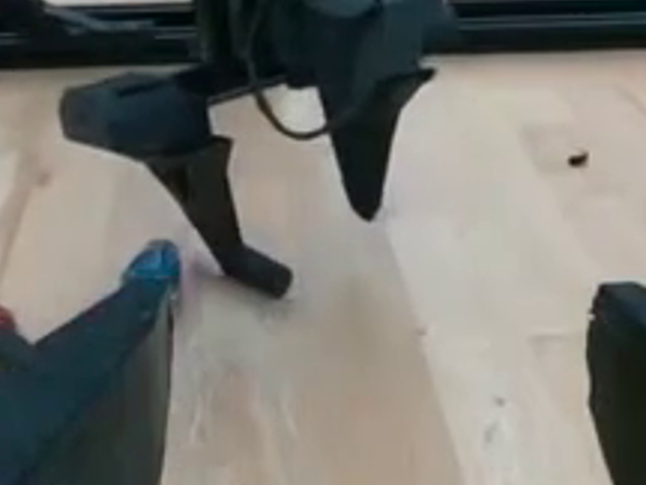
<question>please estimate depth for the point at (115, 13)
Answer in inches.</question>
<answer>roughly 26.9 in</answer>
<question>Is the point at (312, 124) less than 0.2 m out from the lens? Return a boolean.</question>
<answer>false</answer>
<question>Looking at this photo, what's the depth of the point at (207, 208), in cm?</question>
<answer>roughly 40.6 cm</answer>
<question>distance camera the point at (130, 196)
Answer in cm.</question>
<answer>roughly 51.3 cm</answer>
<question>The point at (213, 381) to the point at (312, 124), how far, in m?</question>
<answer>roughly 0.235 m</answer>
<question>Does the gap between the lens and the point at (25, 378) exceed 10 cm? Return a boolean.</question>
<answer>false</answer>
